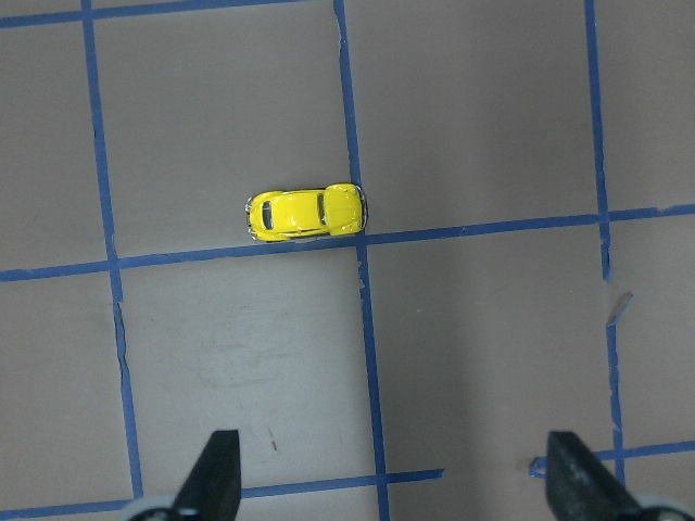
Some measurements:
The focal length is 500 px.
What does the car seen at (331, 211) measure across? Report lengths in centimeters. 4.2cm.
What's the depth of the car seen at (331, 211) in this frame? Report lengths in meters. 0.461m.
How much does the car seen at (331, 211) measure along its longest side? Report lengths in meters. 0.113m.
